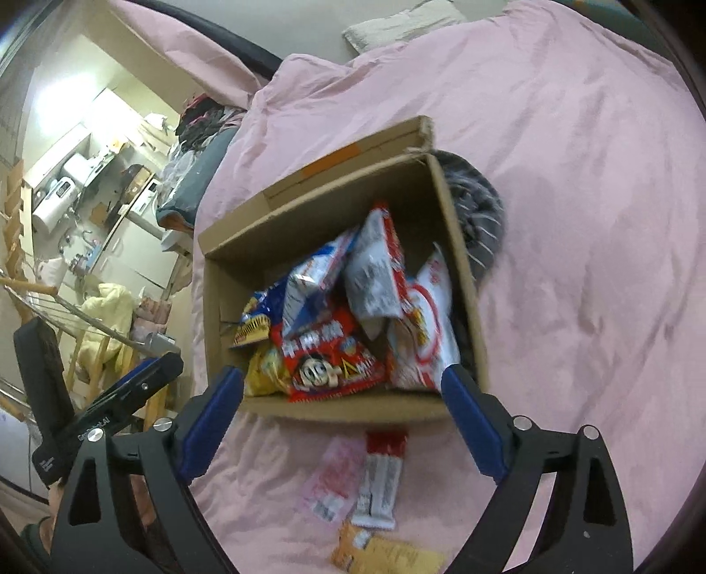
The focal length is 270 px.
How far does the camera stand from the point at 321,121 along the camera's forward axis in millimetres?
673

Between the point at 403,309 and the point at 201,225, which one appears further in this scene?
the point at 201,225

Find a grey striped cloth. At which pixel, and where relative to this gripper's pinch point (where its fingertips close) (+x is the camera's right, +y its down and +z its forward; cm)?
(476,207), offset (14.3, -13.0, 12.6)

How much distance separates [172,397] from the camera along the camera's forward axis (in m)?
1.36

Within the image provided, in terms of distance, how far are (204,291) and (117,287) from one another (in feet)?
7.13

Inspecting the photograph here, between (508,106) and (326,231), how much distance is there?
39.2 cm

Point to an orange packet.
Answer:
(384,553)

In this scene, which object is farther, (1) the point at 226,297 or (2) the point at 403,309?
(1) the point at 226,297

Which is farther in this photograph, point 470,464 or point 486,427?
point 470,464

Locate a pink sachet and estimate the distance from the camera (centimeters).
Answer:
(331, 481), 23.5 centimeters

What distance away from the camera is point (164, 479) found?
0.05 metres

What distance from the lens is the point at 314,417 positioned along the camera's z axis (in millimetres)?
198

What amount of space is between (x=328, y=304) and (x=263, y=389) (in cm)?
12.9

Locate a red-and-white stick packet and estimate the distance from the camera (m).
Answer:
(379, 481), 0.208 m

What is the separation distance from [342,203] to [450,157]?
16.4cm

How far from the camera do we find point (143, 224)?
2102 mm

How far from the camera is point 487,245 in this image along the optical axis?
24.2cm

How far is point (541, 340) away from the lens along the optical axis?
19.5 centimetres

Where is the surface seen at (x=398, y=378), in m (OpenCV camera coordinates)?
(0.049, 0.072, 0.222)

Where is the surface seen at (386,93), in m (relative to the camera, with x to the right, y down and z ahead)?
(0.122, -0.552, 0.592)

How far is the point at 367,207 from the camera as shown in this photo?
0.24 metres
